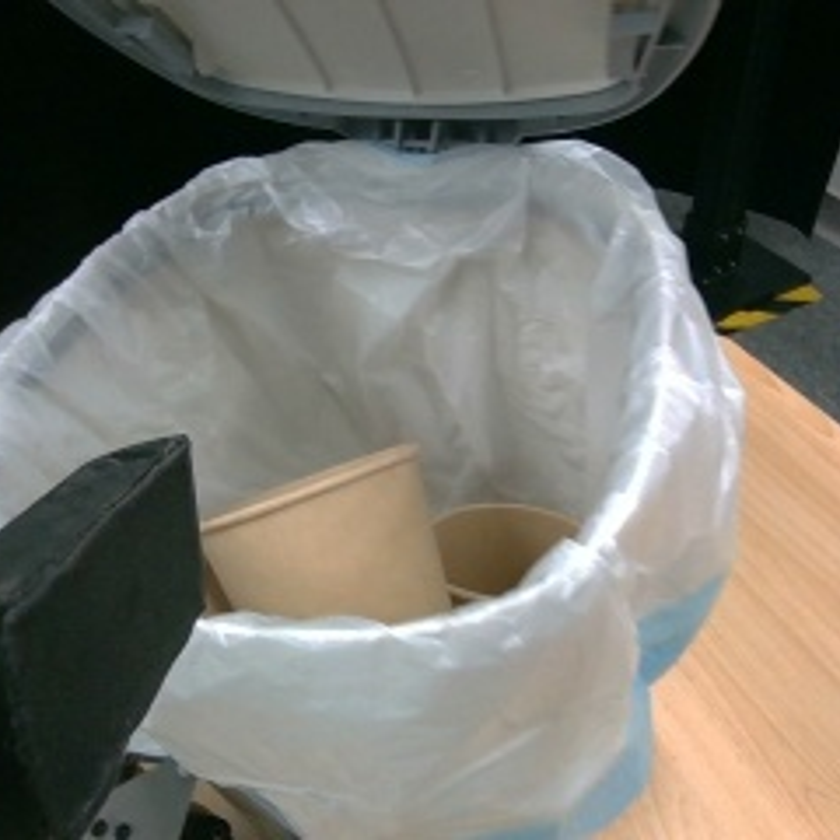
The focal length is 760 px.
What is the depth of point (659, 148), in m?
1.556
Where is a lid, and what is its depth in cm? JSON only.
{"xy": [418, 75], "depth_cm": 25.8}
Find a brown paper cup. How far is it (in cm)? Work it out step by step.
Pixel: (323, 551)
Edges: (219, 580), (429, 527)
Size in the image = √((429 − 219)² + (580 − 527)²) = 217 px
Real size ≈ 6.0 cm
Distance from the camera = focal length × real size ÷ size in the image = 760 × 6.0 ÷ 217 = 21.0 cm
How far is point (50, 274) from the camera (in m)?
1.285
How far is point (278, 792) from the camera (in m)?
0.174
